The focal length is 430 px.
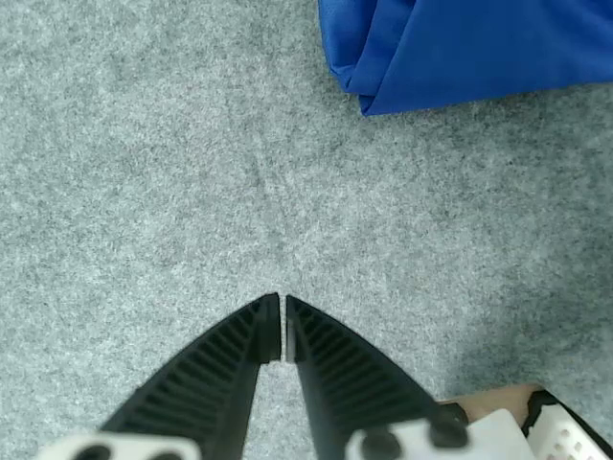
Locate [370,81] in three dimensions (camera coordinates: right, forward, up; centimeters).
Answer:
(2.8, 18.8, 6.5)

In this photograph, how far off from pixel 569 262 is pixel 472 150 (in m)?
0.077

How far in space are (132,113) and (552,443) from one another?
11.05 inches

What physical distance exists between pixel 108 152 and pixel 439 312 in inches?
7.68

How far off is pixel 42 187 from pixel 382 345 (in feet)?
0.677

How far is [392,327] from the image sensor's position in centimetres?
23.7

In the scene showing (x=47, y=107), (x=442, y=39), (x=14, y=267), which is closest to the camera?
(x=442, y=39)

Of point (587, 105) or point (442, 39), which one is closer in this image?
point (442, 39)

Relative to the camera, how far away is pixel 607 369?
231mm

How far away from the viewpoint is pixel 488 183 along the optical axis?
0.214 m

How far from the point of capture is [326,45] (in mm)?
192

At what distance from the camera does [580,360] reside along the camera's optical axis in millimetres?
232

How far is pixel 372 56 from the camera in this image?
0.185 meters

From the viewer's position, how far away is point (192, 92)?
0.215 meters

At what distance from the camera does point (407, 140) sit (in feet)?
0.698

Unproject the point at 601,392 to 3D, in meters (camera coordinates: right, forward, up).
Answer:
(0.161, 0.234, -0.088)

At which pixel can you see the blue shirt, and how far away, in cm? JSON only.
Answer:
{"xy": [460, 49], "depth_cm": 17.9}
